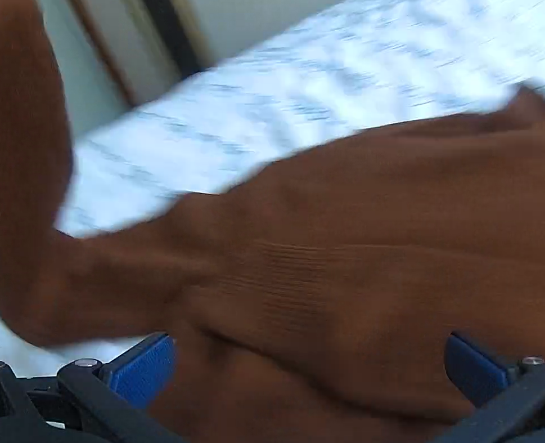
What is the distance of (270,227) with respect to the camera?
0.256 meters

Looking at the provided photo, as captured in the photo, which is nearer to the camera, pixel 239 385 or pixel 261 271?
pixel 239 385

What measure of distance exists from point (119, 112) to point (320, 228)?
43.22 inches

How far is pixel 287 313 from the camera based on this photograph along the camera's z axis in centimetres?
20.1

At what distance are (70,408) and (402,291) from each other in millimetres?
155

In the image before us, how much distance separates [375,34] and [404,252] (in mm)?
314

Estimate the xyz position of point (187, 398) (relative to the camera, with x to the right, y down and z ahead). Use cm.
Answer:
(-4.2, 8.3, 18.5)

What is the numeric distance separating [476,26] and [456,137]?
0.215 m

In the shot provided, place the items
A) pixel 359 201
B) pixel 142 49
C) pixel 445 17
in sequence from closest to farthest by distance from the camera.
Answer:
pixel 359 201
pixel 445 17
pixel 142 49

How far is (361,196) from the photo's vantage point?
25.0cm

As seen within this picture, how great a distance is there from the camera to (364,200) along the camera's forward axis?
247 millimetres

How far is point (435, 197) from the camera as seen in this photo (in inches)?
8.98

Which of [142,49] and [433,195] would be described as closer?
[433,195]

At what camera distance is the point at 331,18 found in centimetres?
57.7

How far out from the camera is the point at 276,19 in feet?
3.381

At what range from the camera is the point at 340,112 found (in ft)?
1.103

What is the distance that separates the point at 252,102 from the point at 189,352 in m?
0.270

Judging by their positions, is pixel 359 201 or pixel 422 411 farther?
pixel 359 201

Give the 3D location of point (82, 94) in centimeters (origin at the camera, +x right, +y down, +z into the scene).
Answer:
(-51.1, -33.8, 101.1)

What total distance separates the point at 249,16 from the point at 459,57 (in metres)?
0.823

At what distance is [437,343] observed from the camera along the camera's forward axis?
166 millimetres

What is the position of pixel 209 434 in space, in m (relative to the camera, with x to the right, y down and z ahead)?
(-0.029, 0.091, 0.164)

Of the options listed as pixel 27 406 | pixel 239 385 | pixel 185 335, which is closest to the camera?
pixel 27 406
